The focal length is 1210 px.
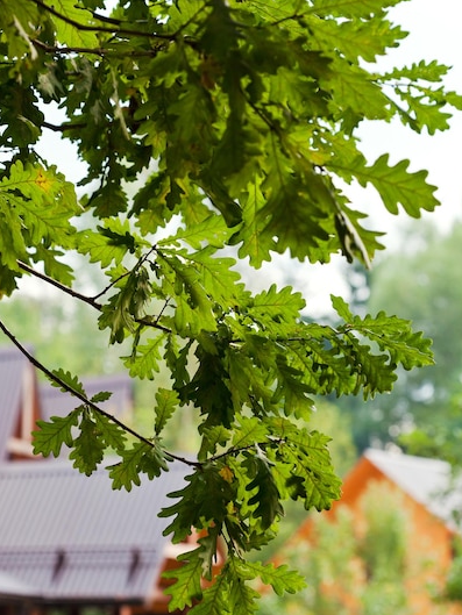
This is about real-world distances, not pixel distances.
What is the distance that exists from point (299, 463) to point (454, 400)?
1067 centimetres

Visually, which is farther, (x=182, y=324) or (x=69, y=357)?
(x=69, y=357)

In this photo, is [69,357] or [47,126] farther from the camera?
[69,357]

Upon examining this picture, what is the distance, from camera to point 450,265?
43.4m

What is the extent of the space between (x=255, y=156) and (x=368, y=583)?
22718mm

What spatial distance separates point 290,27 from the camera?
1535mm

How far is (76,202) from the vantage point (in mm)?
2082

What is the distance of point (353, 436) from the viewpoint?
43195mm

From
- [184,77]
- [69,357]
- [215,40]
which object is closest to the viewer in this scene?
[215,40]

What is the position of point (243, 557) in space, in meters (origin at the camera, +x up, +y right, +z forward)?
(-0.38, 0.02, 1.85)

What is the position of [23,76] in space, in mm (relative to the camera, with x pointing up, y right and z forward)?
(334, -299, 1748)

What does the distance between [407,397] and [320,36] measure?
4278cm

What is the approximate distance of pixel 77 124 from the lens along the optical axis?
78.8 inches

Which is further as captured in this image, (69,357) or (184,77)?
(69,357)

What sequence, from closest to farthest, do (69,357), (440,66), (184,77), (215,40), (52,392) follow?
(215,40), (184,77), (440,66), (52,392), (69,357)

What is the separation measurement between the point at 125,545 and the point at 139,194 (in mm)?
10211

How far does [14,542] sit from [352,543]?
11.3m

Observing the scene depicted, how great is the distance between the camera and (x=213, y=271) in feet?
5.87

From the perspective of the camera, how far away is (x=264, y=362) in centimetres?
179

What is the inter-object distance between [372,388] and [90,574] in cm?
1012

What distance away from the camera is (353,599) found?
22.0m

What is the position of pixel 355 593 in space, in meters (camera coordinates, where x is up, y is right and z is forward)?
(-4.95, 2.15, 21.11)

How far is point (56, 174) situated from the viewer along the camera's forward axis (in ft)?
6.71
